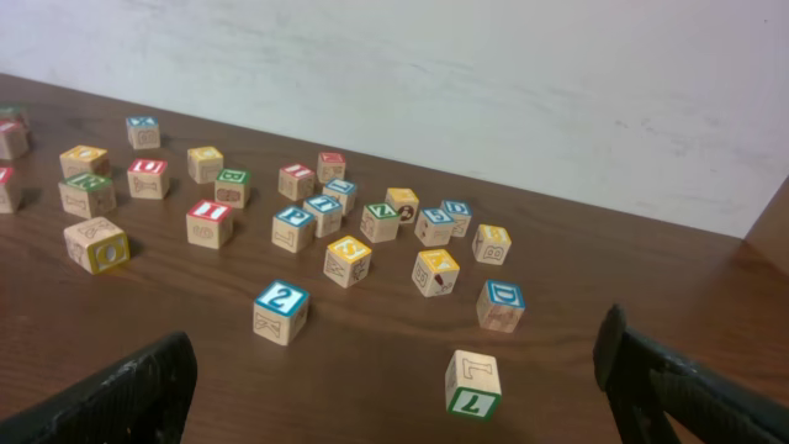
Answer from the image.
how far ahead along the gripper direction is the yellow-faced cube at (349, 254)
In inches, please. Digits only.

9.2

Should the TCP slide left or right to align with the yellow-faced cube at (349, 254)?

left

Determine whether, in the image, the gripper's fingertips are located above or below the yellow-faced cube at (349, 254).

below

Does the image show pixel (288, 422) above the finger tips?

no

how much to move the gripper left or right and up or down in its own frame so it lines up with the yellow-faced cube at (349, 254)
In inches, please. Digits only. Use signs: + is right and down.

(-1.5, 4.0)

